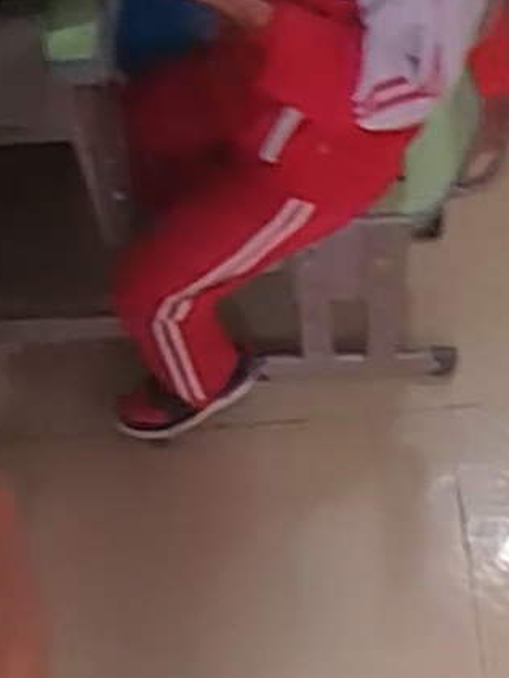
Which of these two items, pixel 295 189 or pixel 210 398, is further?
pixel 210 398

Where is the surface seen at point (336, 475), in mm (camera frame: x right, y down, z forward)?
(128, 214, 1742)

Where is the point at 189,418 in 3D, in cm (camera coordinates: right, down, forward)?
(-9.3, 11.7, 166.8)

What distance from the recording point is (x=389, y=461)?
5.697 ft

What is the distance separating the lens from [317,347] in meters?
1.801

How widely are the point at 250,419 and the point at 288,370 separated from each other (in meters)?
0.101

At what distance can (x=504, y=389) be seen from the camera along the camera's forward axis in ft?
5.803

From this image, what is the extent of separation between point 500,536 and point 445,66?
0.799m

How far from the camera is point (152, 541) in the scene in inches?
70.99

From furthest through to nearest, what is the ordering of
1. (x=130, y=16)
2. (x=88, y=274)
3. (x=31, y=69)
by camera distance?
(x=88, y=274), (x=130, y=16), (x=31, y=69)

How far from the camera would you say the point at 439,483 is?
1.718 m

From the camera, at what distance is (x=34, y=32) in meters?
1.161

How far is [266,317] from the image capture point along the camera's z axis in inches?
68.80

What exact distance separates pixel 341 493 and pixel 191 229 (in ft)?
1.699

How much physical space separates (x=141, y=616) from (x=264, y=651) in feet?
0.681

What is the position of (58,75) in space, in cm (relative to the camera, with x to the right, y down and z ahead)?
(-19.0, -25.7, 116.3)

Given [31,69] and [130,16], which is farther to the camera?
[130,16]

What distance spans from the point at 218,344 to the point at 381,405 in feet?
0.970

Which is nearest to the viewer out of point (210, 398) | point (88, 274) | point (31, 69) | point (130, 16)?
point (31, 69)

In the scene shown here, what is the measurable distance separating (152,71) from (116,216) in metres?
0.189

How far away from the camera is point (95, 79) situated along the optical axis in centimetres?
118.3

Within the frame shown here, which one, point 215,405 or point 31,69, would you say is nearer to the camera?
point 31,69

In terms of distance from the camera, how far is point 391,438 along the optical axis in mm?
1750
